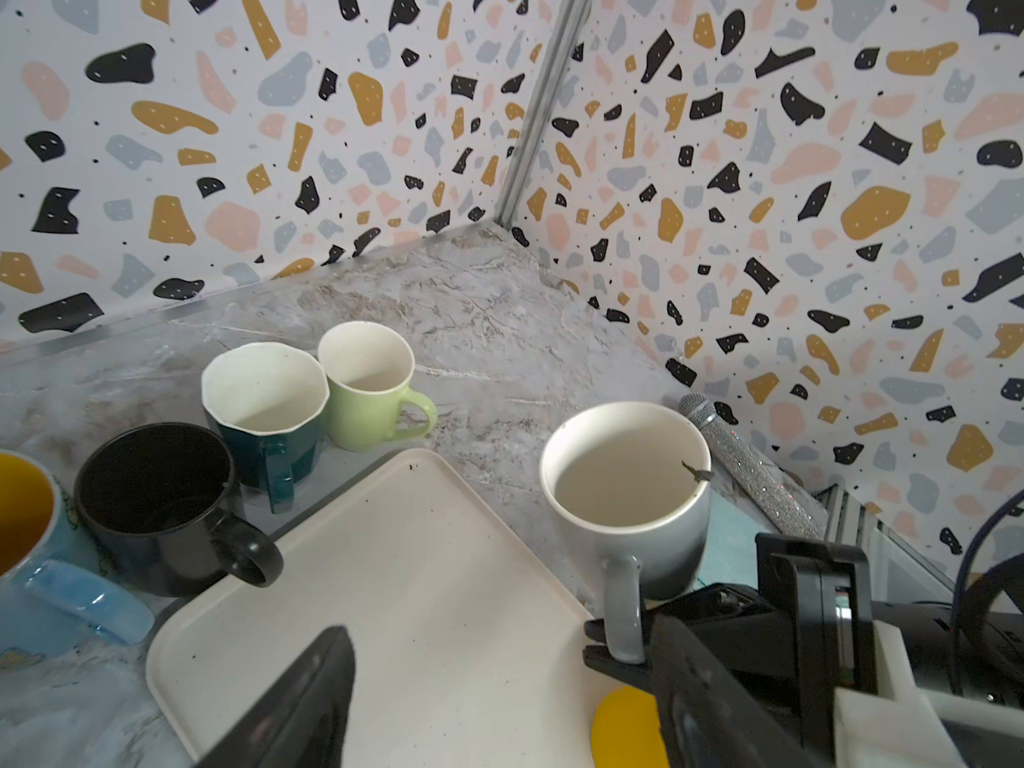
Going straight from the black mug seen at x=159, y=497 to the teal mug seen at x=265, y=382 covers 10.9 cm.
A ruler laid along the black mug seen at x=159, y=497 would read about 11.6 cm.
Between the teal mug seen at x=265, y=382 and the pale green mug seen at x=364, y=350, the lens is nearest to the teal mug.
The distance between the lens and the black mug seen at x=159, y=497 is 32.5 cm.
